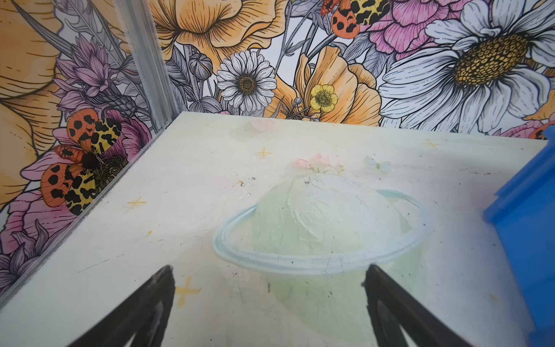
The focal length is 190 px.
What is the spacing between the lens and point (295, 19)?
34.7 cm

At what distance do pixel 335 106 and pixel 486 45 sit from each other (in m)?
0.262

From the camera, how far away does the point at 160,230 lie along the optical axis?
229 mm

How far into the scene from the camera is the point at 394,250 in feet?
0.717

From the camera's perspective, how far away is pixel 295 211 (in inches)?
9.97

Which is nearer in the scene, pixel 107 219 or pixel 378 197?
pixel 107 219

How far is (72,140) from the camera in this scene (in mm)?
274

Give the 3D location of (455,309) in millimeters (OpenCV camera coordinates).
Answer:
(170, 121, 179)

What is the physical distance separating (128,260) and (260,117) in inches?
12.96

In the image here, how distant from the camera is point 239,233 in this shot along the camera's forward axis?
0.228 m

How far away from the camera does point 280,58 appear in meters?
0.387

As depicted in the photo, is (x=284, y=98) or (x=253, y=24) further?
(x=284, y=98)

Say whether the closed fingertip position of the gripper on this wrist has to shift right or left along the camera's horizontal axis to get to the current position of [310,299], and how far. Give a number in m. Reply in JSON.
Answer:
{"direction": "right", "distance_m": 0.037}

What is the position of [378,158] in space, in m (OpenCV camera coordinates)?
(0.189, -0.017, 0.343)

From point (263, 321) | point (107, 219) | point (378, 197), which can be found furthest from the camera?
point (378, 197)

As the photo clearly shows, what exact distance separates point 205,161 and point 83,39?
0.232 meters

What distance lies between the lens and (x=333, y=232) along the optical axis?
23.3 centimetres

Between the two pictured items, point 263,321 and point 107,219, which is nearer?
point 263,321

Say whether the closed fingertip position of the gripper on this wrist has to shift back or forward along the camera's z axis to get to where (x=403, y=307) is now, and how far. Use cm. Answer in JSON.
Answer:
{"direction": "back", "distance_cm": 2.5}

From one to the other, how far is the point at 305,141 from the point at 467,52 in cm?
32.2

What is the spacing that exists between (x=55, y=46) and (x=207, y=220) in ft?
0.920

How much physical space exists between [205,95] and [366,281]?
455 mm

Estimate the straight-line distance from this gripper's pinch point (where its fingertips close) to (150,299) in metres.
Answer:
0.050

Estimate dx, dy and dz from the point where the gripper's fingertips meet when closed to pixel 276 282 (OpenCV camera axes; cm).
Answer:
(0.6, 5.4, 9.7)

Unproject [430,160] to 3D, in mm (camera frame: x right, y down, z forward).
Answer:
(280, -12, 342)

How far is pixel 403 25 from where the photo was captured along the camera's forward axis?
1.099 feet

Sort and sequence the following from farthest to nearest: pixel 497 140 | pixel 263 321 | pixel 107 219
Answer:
1. pixel 497 140
2. pixel 107 219
3. pixel 263 321
